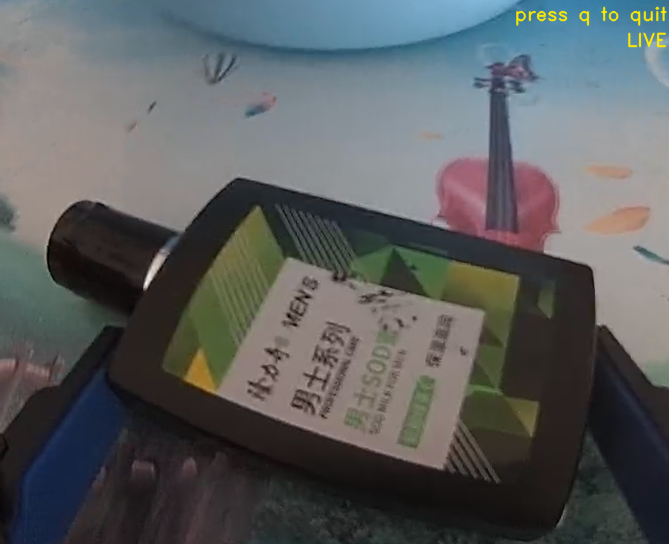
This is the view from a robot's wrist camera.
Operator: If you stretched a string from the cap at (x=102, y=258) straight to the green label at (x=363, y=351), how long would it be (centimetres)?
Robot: 6.0 centimeters.
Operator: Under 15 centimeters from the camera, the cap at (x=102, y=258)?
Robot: Yes.
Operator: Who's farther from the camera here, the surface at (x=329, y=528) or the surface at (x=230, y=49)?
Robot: The surface at (x=230, y=49).
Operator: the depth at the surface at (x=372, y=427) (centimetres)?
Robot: 9.1 centimeters.
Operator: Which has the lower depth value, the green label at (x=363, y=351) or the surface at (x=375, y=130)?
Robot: The green label at (x=363, y=351).
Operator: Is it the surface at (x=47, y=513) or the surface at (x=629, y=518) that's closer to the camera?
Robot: The surface at (x=47, y=513).
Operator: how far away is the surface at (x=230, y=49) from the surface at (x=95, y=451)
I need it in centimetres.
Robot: 15.3 centimeters.
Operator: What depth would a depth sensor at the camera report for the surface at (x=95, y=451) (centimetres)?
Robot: 9.4 centimeters.
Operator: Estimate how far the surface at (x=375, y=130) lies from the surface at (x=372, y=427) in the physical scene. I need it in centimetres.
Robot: 10.1 centimeters.
